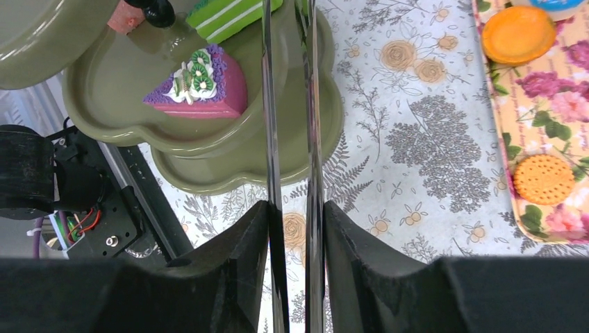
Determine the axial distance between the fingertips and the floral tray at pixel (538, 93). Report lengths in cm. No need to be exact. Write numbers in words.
seventeen centimetres
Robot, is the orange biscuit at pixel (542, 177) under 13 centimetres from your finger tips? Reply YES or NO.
NO
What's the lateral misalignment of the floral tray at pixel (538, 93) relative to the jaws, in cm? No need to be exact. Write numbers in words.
right twenty-five centimetres
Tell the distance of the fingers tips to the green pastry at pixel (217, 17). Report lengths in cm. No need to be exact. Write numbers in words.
sixteen centimetres
